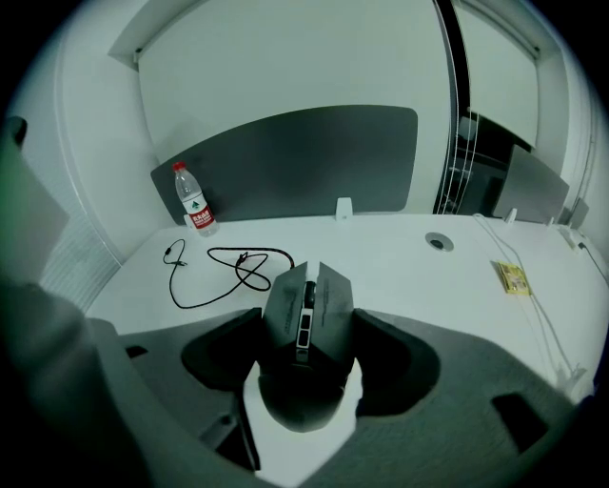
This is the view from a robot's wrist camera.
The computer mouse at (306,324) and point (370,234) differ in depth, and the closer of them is the computer mouse at (306,324).
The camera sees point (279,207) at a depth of 373 mm.
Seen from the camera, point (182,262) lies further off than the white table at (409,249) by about 55 mm.
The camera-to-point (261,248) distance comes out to 313 mm.
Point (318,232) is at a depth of 331 mm.
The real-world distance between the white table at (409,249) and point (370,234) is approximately 87 mm.
